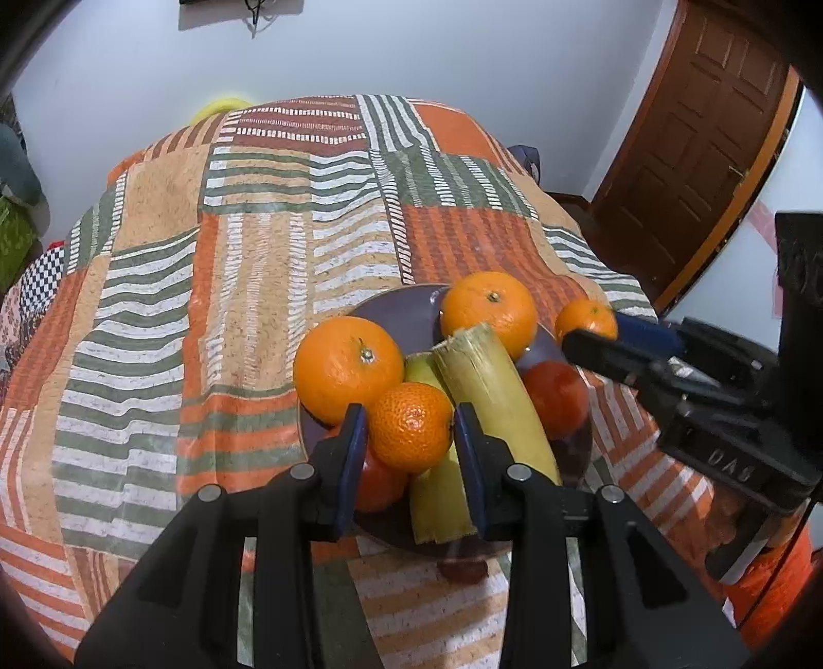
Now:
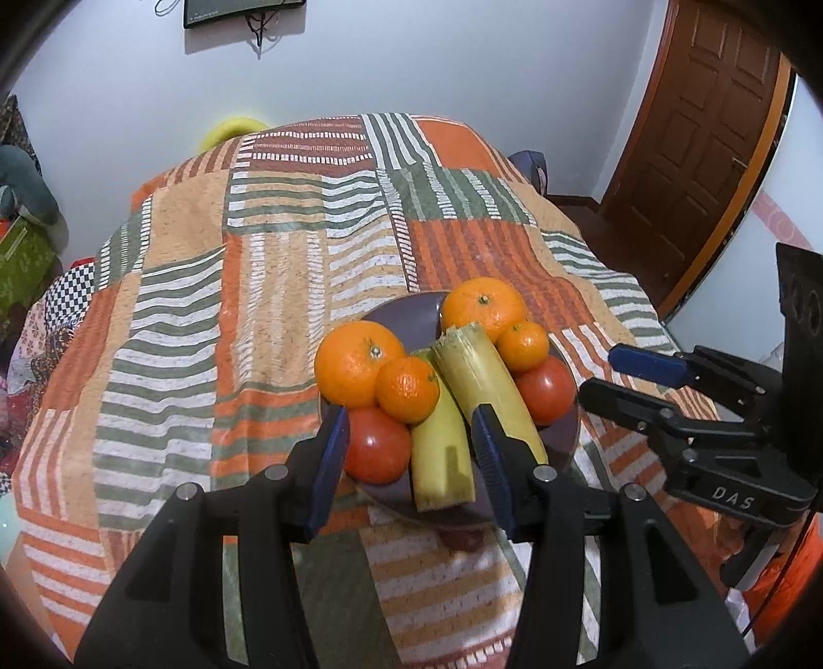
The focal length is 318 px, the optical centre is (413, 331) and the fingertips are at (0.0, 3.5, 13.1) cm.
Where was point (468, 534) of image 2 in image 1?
[471, 565]
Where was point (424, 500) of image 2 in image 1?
[423, 531]
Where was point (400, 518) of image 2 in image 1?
[394, 550]
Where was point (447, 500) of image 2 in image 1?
[452, 532]
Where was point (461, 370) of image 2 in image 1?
[470, 380]
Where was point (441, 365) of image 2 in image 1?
[444, 372]
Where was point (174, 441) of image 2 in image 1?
[135, 451]
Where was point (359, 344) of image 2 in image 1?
[347, 344]
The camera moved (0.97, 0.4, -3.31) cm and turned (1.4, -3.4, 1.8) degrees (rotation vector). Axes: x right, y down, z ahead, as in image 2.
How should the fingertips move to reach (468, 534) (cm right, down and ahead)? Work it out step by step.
In image 1: (471, 565)
Lens distortion: too large to triangulate
Estimated depth: about 16.1 cm
Right of the camera: about 3.3 cm
Down from the camera: about 12.2 cm
From the fingertips = (right, down, depth) - fingertips = (3.3, 12.2, 16.1) - (0.0, 3.5, 13.1) = (3.3, 8.7, 3.0) cm
Is that point where the fingertips would close? no
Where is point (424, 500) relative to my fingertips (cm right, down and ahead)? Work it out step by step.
In image 1: (423, 531)
Lens distortion: too large to triangulate
Estimated depth: about 15.5 cm
Right of the camera: about 0.6 cm
Down from the camera: about 9.2 cm
From the fingertips = (right, down, depth) - fingertips = (0.6, 9.2, 15.5) - (0.0, 3.5, 13.1) = (0.6, 5.7, 2.4) cm
Is that point where the fingertips would close? no
